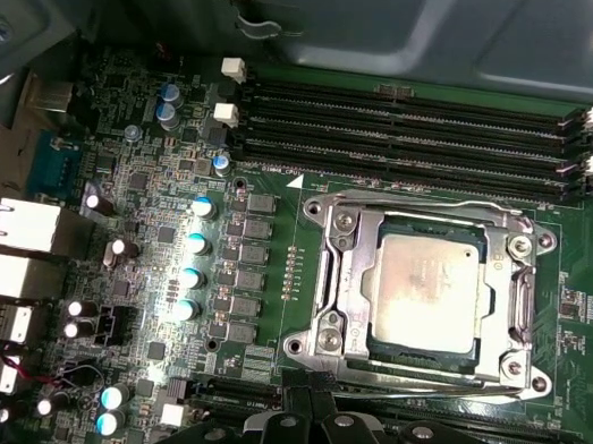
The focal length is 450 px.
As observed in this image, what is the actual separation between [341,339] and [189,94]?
122 mm

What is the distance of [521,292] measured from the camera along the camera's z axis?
17.5 cm

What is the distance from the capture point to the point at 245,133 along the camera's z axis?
0.602ft

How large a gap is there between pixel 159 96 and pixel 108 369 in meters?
0.116

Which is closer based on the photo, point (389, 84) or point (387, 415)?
point (387, 415)

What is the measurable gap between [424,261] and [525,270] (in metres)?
0.040

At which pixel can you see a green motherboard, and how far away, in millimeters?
(259, 314), 177 millimeters

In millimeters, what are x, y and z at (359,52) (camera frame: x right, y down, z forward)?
(27, -72, 191)

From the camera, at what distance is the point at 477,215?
0.599ft

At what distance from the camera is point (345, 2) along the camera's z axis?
6.36 inches

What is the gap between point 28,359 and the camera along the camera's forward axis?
16.5 centimetres

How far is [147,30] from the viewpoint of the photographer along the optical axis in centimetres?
18.0

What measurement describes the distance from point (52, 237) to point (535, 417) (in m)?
0.190

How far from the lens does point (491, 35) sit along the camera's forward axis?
164 millimetres

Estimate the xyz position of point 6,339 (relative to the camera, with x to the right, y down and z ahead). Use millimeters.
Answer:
(-107, 43, 161)

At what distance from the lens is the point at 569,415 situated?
17.3cm

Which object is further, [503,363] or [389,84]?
[389,84]
